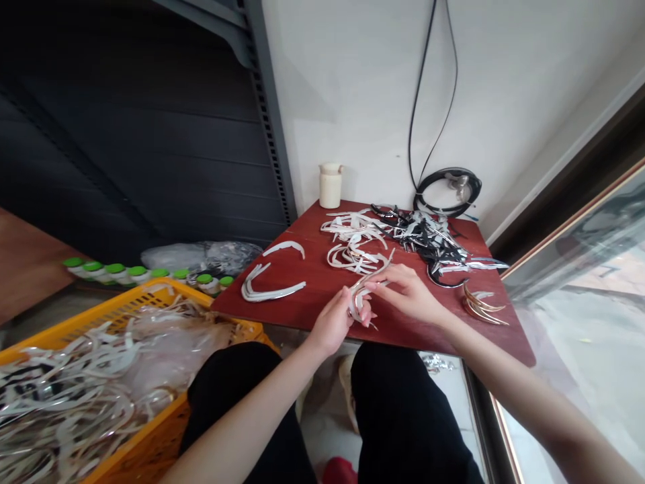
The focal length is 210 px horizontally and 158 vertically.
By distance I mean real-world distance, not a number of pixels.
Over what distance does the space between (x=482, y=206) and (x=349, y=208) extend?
0.46m

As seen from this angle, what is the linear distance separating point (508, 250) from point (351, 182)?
638mm

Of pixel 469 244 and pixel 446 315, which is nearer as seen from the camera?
pixel 446 315

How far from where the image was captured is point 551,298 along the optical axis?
0.98m

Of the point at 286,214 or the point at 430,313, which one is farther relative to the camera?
the point at 286,214

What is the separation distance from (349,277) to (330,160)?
0.48m

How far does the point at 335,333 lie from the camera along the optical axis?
0.929ft

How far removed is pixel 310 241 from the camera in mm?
574

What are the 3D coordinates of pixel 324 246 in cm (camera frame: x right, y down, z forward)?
(0.9, 1.6, 55.8)

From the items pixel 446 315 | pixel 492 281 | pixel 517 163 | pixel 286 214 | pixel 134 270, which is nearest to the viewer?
pixel 446 315

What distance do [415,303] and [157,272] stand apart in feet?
3.06

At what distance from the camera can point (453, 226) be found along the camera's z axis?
65.6 centimetres

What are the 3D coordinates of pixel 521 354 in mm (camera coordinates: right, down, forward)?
(341, 262, 299)

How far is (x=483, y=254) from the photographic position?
524 mm

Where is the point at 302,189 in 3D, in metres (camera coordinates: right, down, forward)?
(-0.066, -0.254, 0.804)

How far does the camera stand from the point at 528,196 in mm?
490

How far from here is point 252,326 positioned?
63.1 cm

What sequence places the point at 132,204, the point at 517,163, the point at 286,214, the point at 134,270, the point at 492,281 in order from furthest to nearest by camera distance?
the point at 132,204, the point at 134,270, the point at 286,214, the point at 517,163, the point at 492,281

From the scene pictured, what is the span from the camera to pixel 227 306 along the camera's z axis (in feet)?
1.42

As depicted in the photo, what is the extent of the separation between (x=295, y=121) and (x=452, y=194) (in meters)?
0.55

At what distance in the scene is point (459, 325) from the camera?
25.0cm

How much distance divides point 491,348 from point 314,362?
22.7 cm

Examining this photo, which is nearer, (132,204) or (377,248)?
(377,248)
